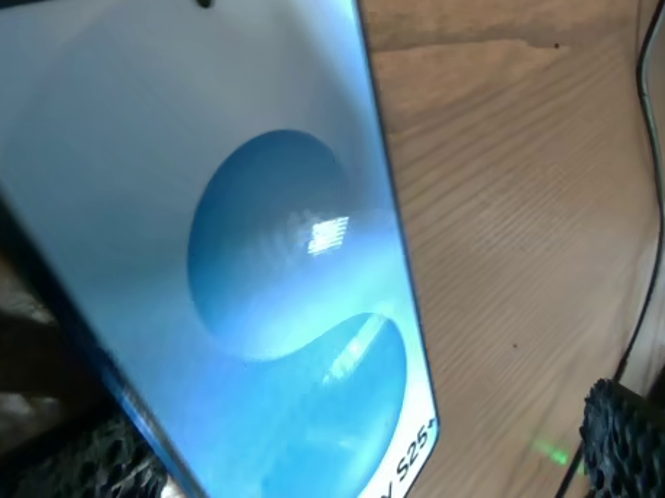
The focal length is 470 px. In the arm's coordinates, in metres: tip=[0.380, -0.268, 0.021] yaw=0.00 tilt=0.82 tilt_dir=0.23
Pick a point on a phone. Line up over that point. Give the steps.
Phone: pixel (149, 113)
Going straight down, the gripper lands at: (283, 345)
Error right in the image: about -0.030 m
Error up in the image: about 0.057 m
Image right, in the arm's axes = (cos(yaw), sin(yaw)) = (cos(0.00), sin(0.00)) = (1.000, 0.000)
Image up, in the arm's axes = (-sin(yaw), cos(yaw)) = (0.000, 1.000)
Move = error right * image right + error up * image up = -0.030 * (1.000, 0.000) + 0.057 * (0.000, 1.000) = (-0.030, 0.057) m
Target = tip + move = (0.380, -0.268) + (-0.030, 0.057) = (0.350, -0.211) m
Length of the move = sqrt((-0.030)^2 + 0.057^2) = 0.064 m
Lined up before moving (within 0.02 m)? 0.064 >= 0.02, so no
